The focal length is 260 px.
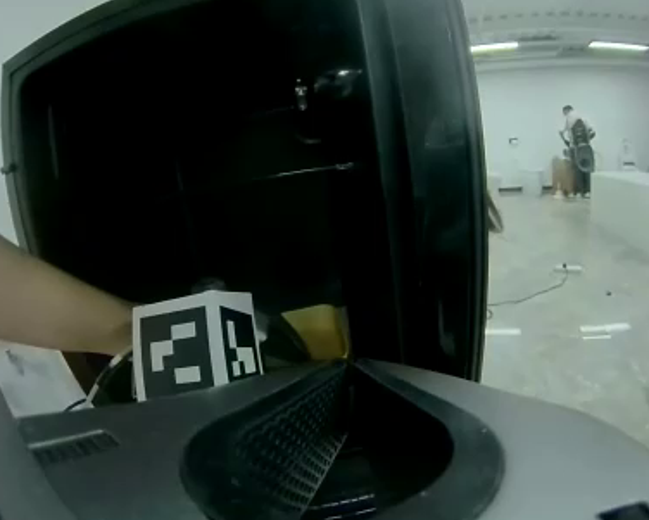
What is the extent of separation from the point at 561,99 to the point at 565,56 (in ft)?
2.452

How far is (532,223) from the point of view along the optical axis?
2383 mm

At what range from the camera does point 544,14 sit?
1808mm

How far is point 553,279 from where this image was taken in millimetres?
1365

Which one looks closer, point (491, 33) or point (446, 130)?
point (446, 130)

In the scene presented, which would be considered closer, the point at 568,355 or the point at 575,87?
the point at 568,355

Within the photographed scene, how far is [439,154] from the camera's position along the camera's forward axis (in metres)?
0.142

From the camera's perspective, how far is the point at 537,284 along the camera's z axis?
1.377m

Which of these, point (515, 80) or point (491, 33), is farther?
point (515, 80)

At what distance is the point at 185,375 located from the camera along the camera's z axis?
125mm

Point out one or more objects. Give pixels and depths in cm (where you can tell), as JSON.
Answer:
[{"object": "cube", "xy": [197, 344], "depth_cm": 12.9}, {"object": "container", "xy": [309, 332]}]

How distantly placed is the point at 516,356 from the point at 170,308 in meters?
1.295

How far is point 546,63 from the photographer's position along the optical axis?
2726 mm

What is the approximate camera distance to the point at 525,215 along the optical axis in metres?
2.690

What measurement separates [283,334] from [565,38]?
16.706ft

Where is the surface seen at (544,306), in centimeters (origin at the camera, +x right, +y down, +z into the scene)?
(121.0, 29.6, 116.8)

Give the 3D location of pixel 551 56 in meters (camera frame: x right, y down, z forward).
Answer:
(3.639, -3.267, 2.545)
